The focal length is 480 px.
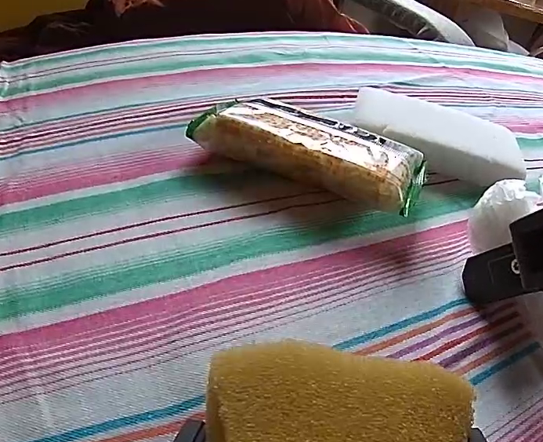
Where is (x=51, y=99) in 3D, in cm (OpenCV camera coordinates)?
(-13.0, -7.6, 25.9)

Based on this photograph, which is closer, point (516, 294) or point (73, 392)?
point (73, 392)

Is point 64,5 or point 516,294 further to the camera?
point 64,5

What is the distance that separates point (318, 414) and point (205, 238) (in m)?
0.099

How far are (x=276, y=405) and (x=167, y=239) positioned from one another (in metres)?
0.096

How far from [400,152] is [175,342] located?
0.434 ft

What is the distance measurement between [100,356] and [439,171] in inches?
7.34

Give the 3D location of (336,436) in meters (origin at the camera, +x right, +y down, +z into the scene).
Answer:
(0.013, 0.043, 0.089)

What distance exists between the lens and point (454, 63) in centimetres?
41.7

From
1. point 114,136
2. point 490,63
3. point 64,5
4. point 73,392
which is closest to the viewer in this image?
point 73,392

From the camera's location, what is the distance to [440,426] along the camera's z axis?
0.298 feet

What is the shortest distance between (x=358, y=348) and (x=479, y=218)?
78 mm

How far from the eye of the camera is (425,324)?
15.8 cm

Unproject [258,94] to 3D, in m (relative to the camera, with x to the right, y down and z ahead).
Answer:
(-0.009, -0.076, 0.283)

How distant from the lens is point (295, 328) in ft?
0.491

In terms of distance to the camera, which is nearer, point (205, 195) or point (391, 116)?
point (205, 195)

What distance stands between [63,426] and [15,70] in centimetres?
27.3

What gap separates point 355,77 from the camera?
33.5cm

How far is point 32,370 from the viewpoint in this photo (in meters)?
0.124

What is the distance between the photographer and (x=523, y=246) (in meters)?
0.116

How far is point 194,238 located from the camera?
17.8 cm

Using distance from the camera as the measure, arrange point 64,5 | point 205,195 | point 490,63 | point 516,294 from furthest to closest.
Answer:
point 64,5 → point 490,63 → point 205,195 → point 516,294

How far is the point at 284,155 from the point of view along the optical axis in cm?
20.6
